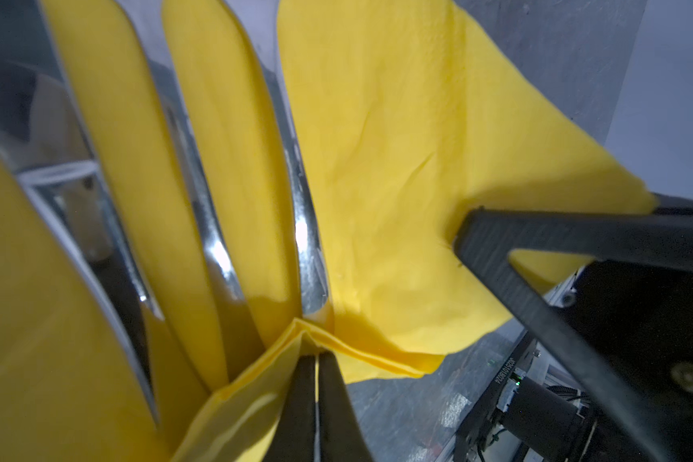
To touch the silver fork at (147, 13), the robot must shift its gripper 0.030 m to the left, 0.097 m up and 0.000 m back.
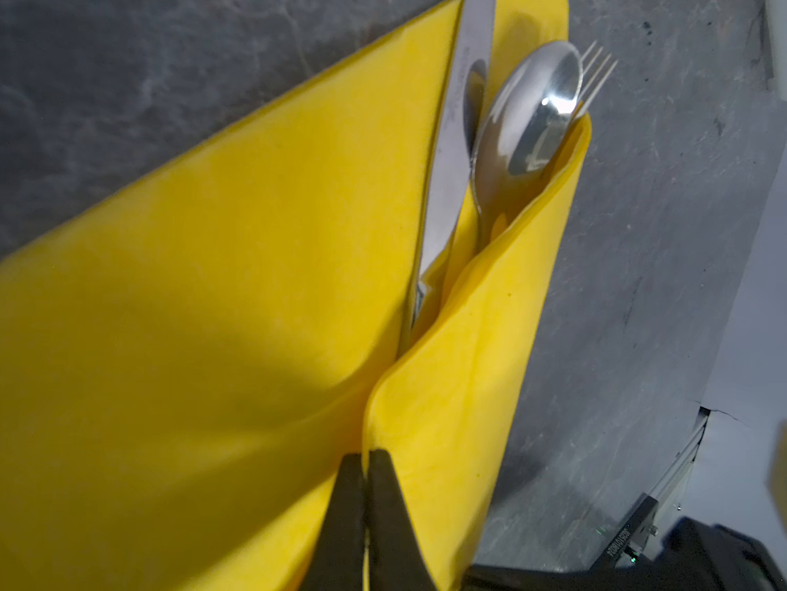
To touch the knife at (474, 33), the robot must shift its gripper 0.032 m to the right, 0.099 m up and 0.046 m forward.
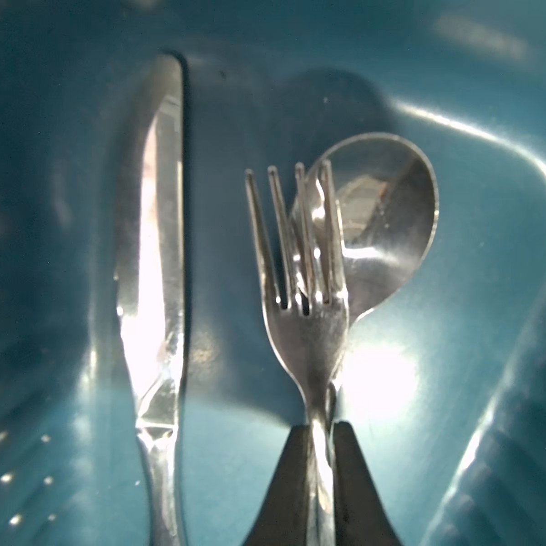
To touch the fork, the robot must shift its gripper 0.002 m to the left, 0.039 m up and 0.006 m forward.
